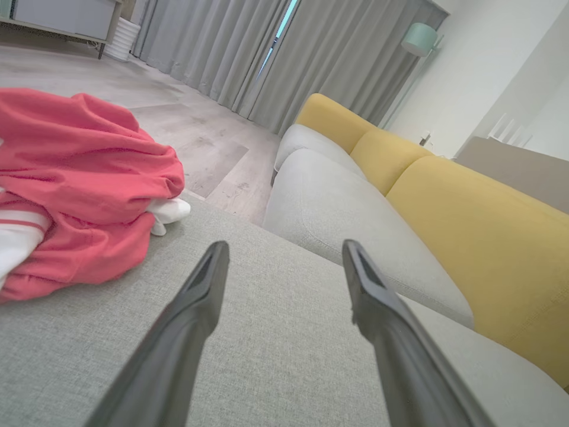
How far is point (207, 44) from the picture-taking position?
10.904 feet

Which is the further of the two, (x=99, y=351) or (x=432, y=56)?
(x=432, y=56)

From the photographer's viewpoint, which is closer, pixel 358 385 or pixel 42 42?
pixel 358 385

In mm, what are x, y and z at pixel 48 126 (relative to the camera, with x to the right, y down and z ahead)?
(-166, -62, 201)

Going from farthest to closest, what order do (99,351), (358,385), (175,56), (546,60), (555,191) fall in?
(175,56)
(546,60)
(555,191)
(358,385)
(99,351)

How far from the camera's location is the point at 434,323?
18.36 inches

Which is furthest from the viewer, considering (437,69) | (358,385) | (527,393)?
(437,69)

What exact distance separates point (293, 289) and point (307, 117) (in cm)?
264.6

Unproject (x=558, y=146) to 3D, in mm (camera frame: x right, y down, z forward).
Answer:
(1428, -350, 1477)

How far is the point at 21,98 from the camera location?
19.3 centimetres

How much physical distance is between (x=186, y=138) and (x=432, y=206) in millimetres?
1453

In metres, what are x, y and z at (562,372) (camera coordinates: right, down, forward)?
(0.722, 0.410, 0.698)

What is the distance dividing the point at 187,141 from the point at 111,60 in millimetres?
1552

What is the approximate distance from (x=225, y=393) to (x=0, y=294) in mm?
159

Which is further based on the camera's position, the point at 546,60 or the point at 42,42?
the point at 42,42

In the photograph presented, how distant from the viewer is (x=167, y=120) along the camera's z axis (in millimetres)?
1968

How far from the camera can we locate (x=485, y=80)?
191.3cm

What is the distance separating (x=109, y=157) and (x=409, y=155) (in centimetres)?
172.5

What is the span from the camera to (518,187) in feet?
4.209

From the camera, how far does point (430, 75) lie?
2.826 m

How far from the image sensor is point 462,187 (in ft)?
3.817

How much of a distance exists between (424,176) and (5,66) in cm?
216.5

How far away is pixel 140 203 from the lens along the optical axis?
244mm
